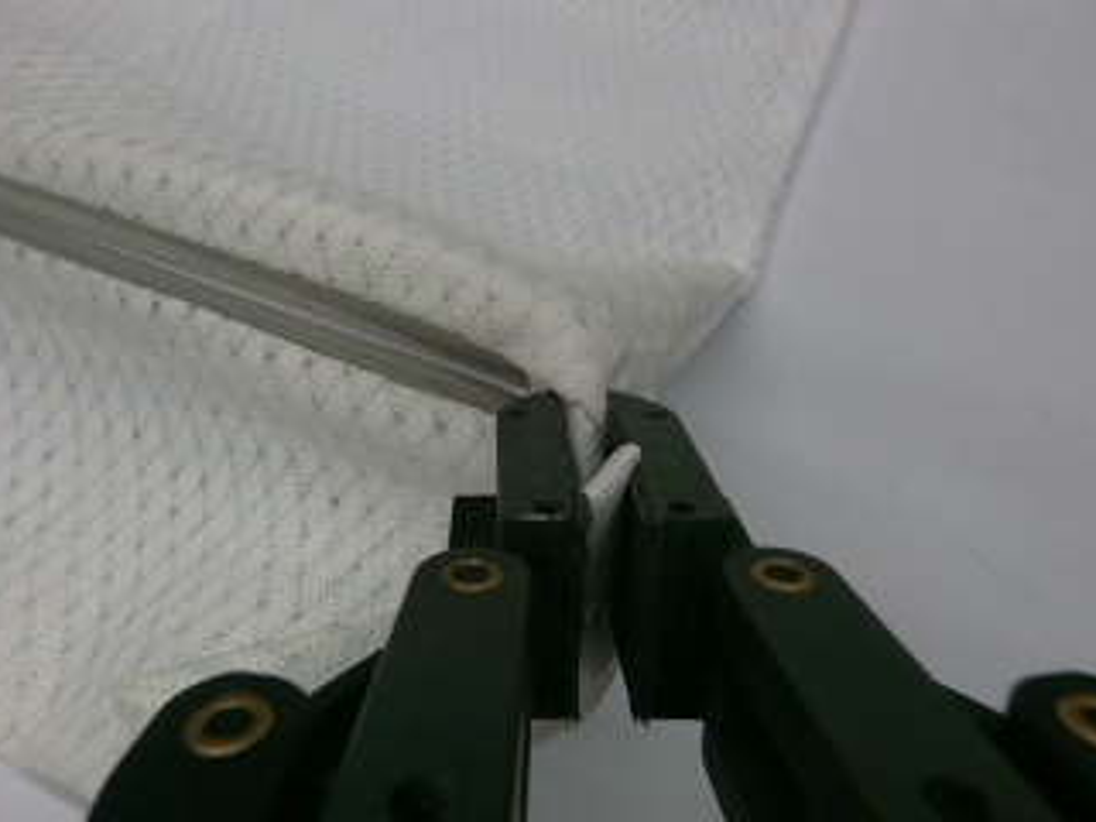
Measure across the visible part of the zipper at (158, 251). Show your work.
Physical span ≈ 1.2 cm
Edge pixels: (146, 285), (165, 233)
Span in the image = √((165 − 146)² + (285 − 233)²) = 55 px
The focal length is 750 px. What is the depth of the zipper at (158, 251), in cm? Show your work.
Depth = focal length × physical span / span in the image = 750 × 1.2 / 55 = 16.4 cm
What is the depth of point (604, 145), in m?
0.213
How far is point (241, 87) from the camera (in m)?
0.222
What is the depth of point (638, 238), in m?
0.194
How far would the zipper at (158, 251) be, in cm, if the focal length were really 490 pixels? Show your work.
Depth = focal length × physical span / span in the image = 490 × 1.2 / 55 = 10.7 cm
